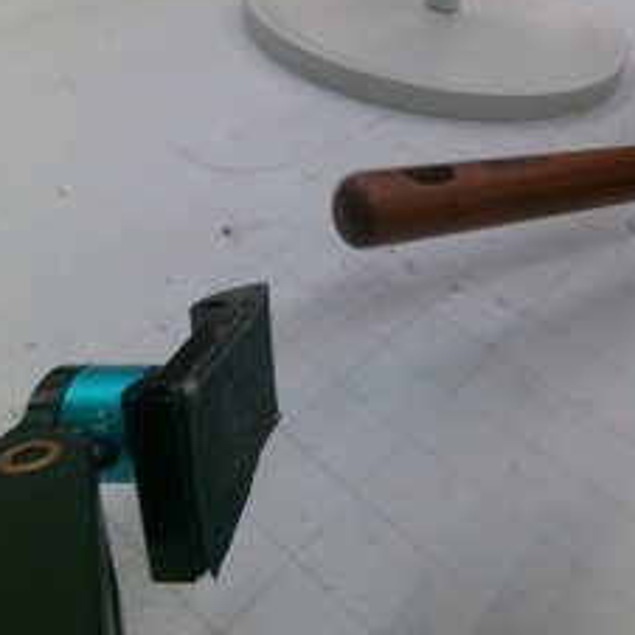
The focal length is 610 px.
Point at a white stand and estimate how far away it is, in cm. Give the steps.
Pixel: (515, 54)
Opposite edges: (247, 20), (627, 55)
Size in pixels = sqrt((627 - 247)^2 + (55 - 20)^2) = 382 px
True size ≈ 19.6 cm
Depth = focal length * true size / size in pixels = 610 * 19.6 / 382 = 31.3 cm
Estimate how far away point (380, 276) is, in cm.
19.1
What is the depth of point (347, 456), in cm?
14.5
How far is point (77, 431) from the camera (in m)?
0.07
